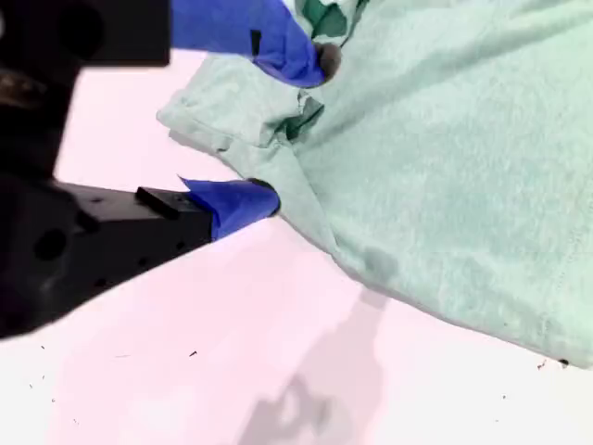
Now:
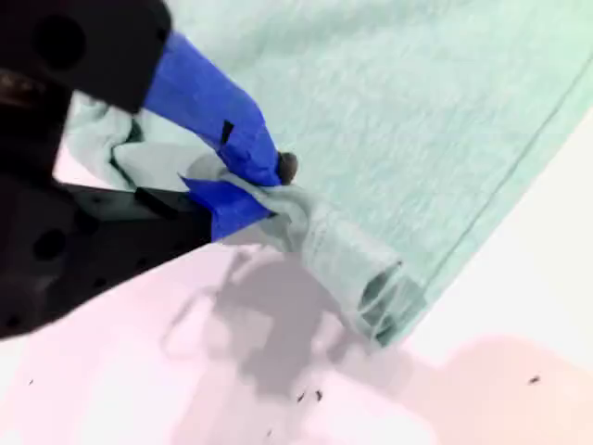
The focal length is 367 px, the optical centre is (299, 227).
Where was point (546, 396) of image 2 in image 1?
out of view
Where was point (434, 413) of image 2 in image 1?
out of view
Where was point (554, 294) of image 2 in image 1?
out of view
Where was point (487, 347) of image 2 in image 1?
out of view
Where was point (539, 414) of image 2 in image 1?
out of view
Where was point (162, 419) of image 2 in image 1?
[343, 392]
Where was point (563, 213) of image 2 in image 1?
out of view
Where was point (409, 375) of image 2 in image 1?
out of view
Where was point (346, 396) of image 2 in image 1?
out of view
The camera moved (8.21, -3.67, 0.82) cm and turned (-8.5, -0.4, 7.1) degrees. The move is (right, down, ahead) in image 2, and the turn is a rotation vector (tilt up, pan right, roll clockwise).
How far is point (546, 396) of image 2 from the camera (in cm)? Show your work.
Match in image 1: out of view, so can't triangulate
Depth by eye ~ 7.5 cm
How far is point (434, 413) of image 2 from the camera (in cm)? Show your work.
Match in image 1: out of view, so can't triangulate
Depth by eye ~ 8.7 cm
